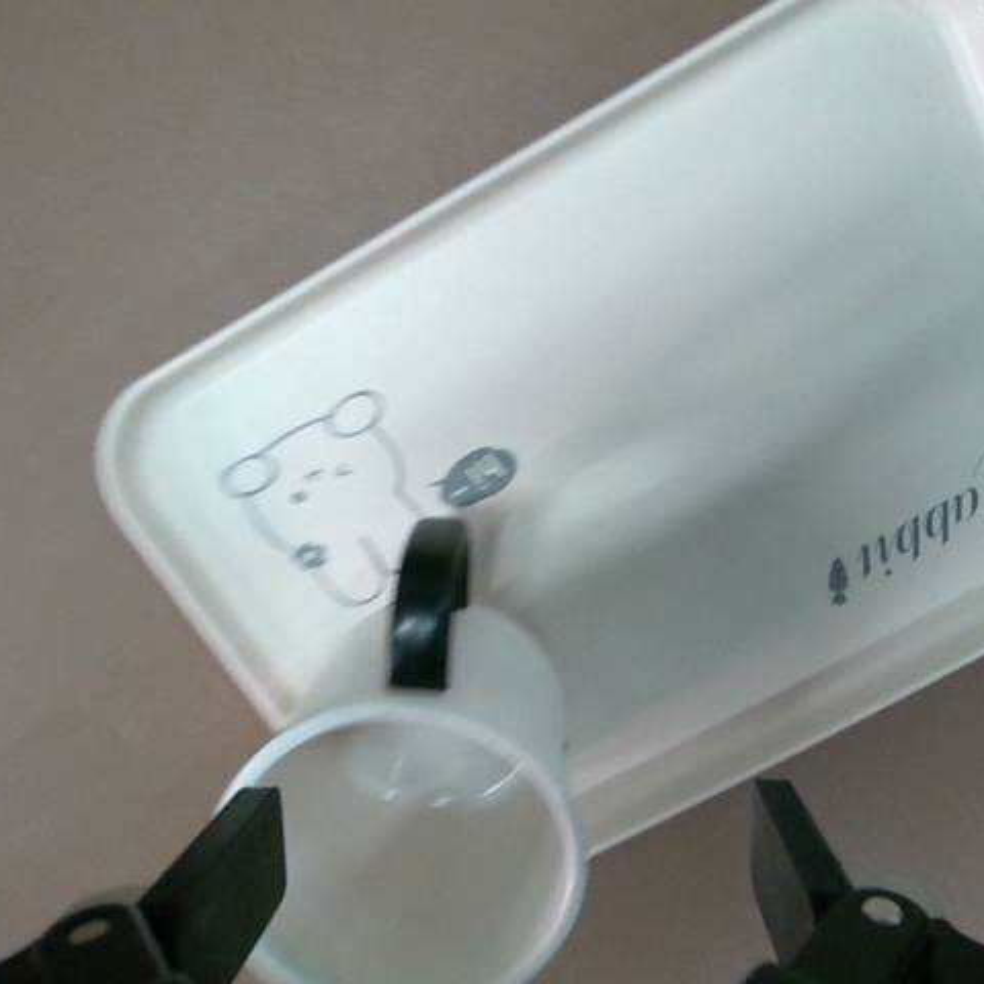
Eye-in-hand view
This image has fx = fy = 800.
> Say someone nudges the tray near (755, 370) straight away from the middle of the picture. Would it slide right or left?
Right
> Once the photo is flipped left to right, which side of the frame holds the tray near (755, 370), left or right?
Left
